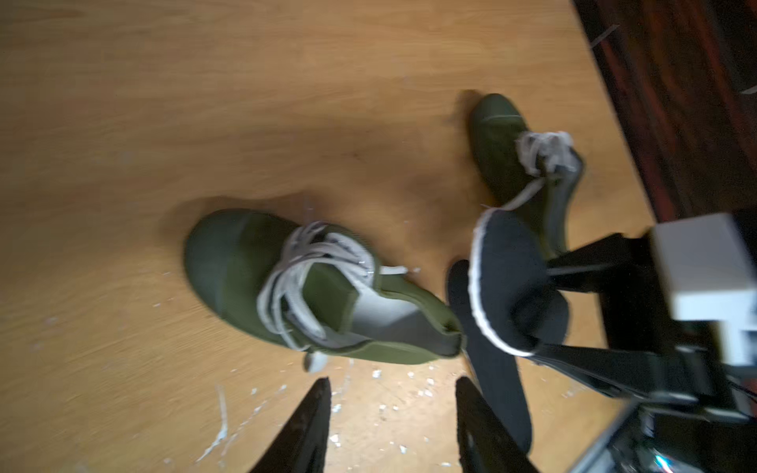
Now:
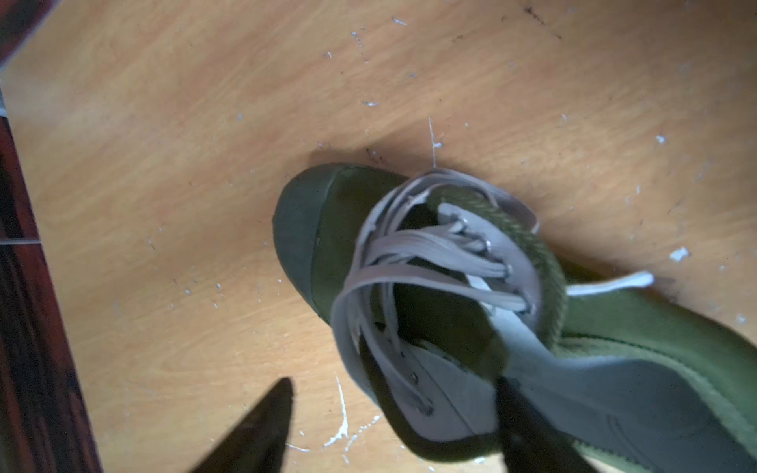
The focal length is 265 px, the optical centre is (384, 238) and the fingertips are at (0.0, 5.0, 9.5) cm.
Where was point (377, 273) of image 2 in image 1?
[308, 259]
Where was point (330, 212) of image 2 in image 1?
[246, 238]
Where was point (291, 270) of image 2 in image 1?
[200, 281]
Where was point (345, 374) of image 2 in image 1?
[229, 377]
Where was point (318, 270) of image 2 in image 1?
[228, 280]
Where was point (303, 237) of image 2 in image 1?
[218, 256]
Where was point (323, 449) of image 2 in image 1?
[195, 466]
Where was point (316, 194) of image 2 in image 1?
[233, 227]
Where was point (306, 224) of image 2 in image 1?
[223, 246]
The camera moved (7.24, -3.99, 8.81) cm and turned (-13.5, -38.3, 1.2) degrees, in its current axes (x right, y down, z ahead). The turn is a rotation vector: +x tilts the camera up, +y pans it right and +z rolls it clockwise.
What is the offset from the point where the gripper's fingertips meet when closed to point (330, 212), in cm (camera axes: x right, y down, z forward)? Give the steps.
Same point in image 1: (246, 238)
Lens distortion: small
Without the rotation = (246, 238) rotated by (13.5, 38.3, -1.2) degrees = (434, 176)
Disparity in x = 434 - 330 = 104 px
Pixels from centre = 434 - 384 = 50 px
Depth = (focal length * move right - pixels from centre * move ahead) / disparity = (265 * 7.24 - 50 * 8.81) / 104 = (1918.6 - 440.5) / 104 = 1478.1 / 104 = 14.2 cm
Right of the camera = (x - centre x) * depth / focal length = (330 - 384) * 14.2 / 265 = -2.9 cm
Down from the camera = (y - centre y) * depth / focal length = (212 - 238) * 14.2 / 265 = -1.4 cm
Offset = (right, down, depth) - fingertips = (-2.9, -1.4, 14.2) - (0.0, 5.0, 9.5) = (-2.9, -6.4, 4.7) cm
Between the fingers? no
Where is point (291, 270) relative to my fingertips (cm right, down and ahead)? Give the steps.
Same point in image 1: (200, 281)
Lens distortion: small
Without the rotation = (200, 281) rotated by (13.5, 38.3, -1.2) degrees = (402, 215)
Disparity in x = 402 - 291 = 111 px
Pixels from centre = 402 - 384 = 18 px
Depth = (focal length * move right - pixels from centre * move ahead) / disparity = (265 * 7.24 - 18 * 8.81) / 111 = (1918.6 - 158.58) / 111 = 1760.02 / 111 = 15.9 cm
Right of the camera = (x - centre x) * depth / focal length = (291 - 384) * 15.9 / 265 = -5.6 cm
Down from the camera = (y - centre y) * depth / focal length = (270 - 238) * 15.9 / 265 = 1.9 cm
Offset = (right, down, depth) - fingertips = (-5.6, 1.9, 15.9) - (0.0, 5.0, 9.5) = (-5.6, -3.1, 6.4) cm
Between the fingers? no
